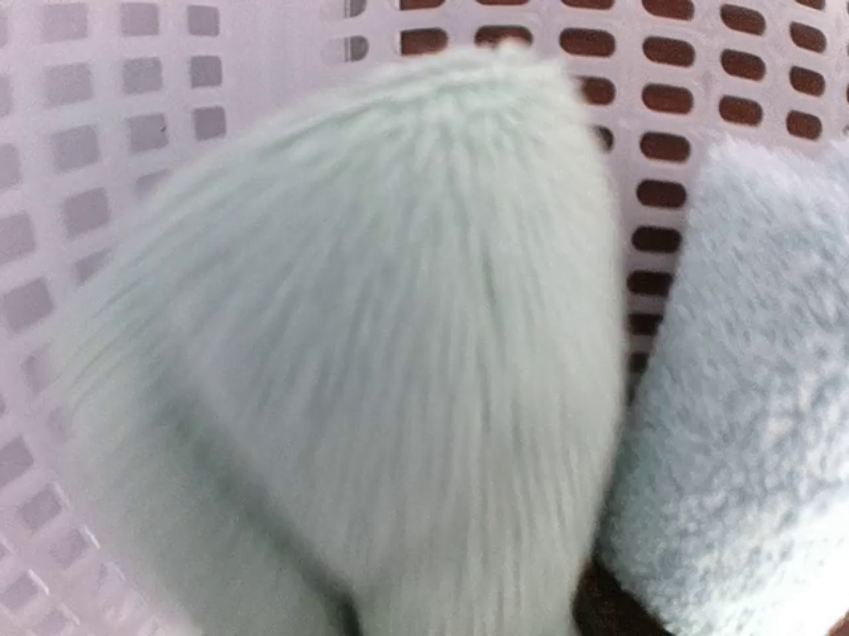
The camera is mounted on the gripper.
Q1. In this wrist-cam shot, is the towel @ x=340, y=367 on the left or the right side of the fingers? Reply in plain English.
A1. To reach the towel @ x=340, y=367, the hand has to go left.

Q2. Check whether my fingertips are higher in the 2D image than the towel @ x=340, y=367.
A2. No.

